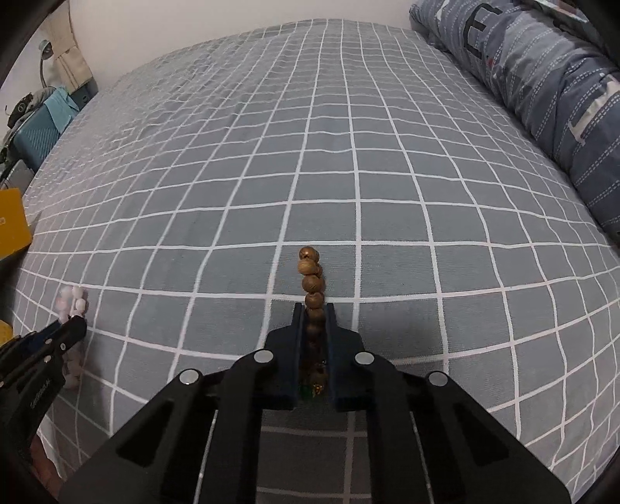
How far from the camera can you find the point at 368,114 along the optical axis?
0.824ft

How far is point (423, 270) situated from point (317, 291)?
0.222ft

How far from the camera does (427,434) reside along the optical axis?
0.166 ft

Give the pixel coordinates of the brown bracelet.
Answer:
(312, 283)

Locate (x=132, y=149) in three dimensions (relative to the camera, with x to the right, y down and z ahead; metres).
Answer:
(-0.290, -0.162, 0.265)

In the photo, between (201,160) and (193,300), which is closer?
(193,300)

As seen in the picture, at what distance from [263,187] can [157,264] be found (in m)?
0.102

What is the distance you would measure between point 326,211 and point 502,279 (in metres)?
0.133

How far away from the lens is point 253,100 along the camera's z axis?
298 millimetres

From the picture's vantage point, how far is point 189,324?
0.121 m

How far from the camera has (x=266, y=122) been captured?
0.255 m

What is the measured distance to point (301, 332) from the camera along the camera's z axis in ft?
0.308

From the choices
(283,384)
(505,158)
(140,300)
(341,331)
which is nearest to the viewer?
(283,384)

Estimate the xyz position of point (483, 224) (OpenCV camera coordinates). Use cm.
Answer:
(12.8, -2.2, 15.0)

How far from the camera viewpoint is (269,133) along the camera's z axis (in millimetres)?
238

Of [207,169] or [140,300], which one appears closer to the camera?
[140,300]

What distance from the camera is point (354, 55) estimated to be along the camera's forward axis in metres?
0.397

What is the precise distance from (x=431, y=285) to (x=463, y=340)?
0.038 meters
